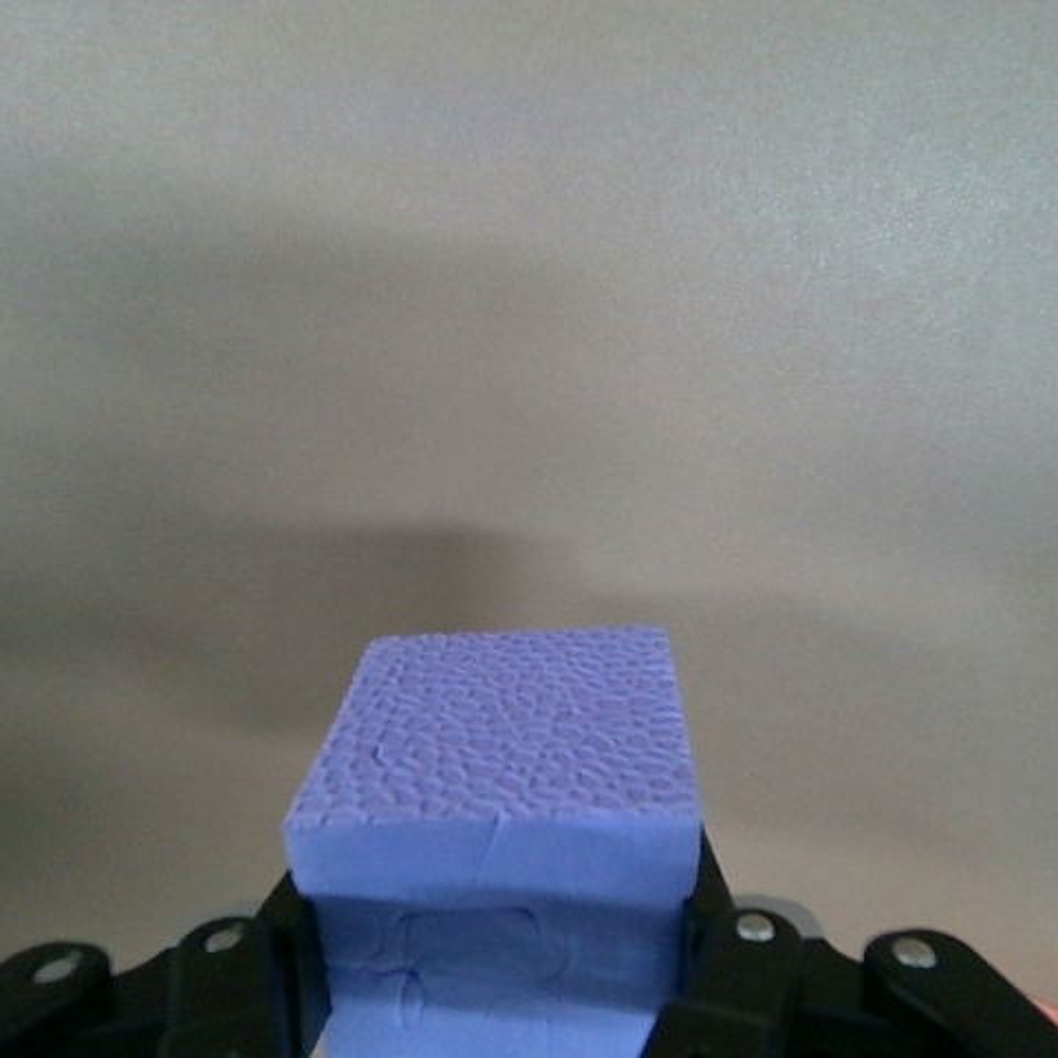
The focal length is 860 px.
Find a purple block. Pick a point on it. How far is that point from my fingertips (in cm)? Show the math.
Where the fingertips would meet: pixel (513, 843), depth ≈ 16.4 cm
Purple block: pixel (492, 827), depth ≈ 11.6 cm
Ahead = object depth - fingertip depth = 11.6 - 16.4 = -4.8 cm
Right of the fingertips ≈ 0.0 cm
Down from the fingertips ≈ -1.9 cm
Distance = √(ahead² + right² + down²) = √((-4.8)² + 0.0² + (-1.9)²) = 5.2 cm
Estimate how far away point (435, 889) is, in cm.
11.9
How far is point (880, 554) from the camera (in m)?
0.247
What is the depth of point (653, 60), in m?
0.206
